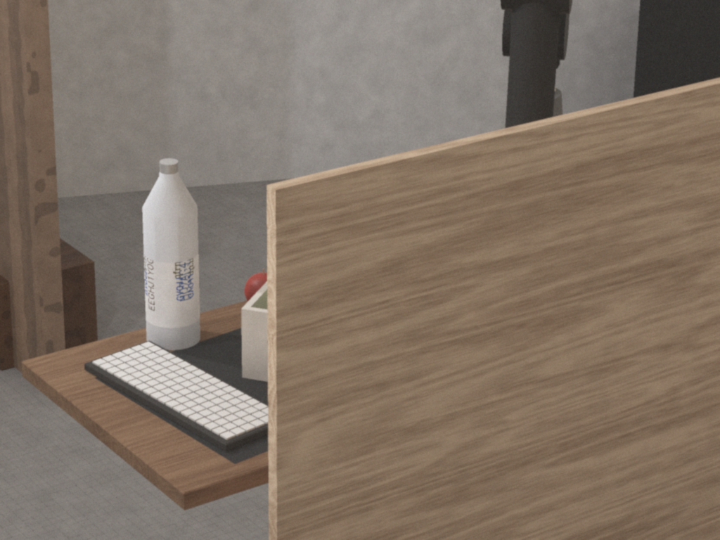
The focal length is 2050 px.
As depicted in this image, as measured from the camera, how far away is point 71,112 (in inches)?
241.45

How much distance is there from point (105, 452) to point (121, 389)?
1609 millimetres

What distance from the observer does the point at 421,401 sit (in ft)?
9.05

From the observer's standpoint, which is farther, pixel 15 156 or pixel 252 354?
pixel 15 156

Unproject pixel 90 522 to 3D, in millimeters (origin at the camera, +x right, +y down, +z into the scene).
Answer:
(-590, 553, 4477)

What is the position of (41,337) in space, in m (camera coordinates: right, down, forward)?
(-0.774, 0.165, 4.979)

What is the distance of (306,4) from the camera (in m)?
6.19

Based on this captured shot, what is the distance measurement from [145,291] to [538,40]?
751 millimetres

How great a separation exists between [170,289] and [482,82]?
3.28m

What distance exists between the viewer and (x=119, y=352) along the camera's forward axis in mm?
3286

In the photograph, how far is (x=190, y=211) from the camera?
3.26 m

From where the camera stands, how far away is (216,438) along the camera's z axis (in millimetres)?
3033

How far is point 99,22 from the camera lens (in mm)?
6045

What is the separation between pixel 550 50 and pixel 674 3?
2.96 m

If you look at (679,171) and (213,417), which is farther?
(213,417)

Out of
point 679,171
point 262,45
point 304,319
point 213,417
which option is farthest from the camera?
point 262,45

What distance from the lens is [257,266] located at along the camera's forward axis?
5772 millimetres
